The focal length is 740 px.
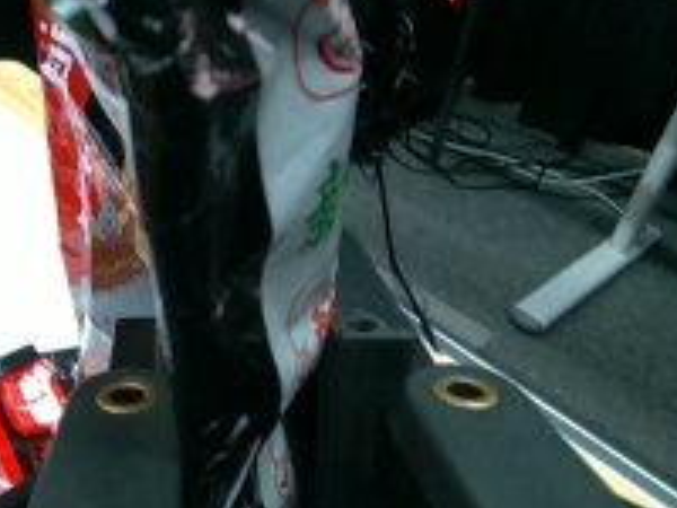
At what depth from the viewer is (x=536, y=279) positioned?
5.411 feet

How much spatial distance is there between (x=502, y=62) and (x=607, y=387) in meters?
1.048

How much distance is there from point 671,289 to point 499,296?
38.5 cm

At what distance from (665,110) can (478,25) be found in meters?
0.680

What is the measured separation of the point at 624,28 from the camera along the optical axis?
6.288 ft

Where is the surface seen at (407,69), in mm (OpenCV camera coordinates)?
(173, -486, 1982)

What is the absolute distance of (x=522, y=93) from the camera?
2.167 metres

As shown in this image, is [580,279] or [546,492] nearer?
[546,492]

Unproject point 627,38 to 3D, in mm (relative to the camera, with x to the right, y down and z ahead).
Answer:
(685, -525, 1926)

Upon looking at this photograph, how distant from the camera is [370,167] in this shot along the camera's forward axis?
6.157 feet

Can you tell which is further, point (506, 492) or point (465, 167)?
point (465, 167)

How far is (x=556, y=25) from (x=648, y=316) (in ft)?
2.648

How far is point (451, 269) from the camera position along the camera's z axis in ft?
5.347

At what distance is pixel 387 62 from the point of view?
189.9 centimetres

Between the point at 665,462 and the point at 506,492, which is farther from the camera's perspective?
the point at 665,462

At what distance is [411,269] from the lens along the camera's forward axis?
5.276 ft

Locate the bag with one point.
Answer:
[204, 72]

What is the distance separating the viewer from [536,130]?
216.4 cm
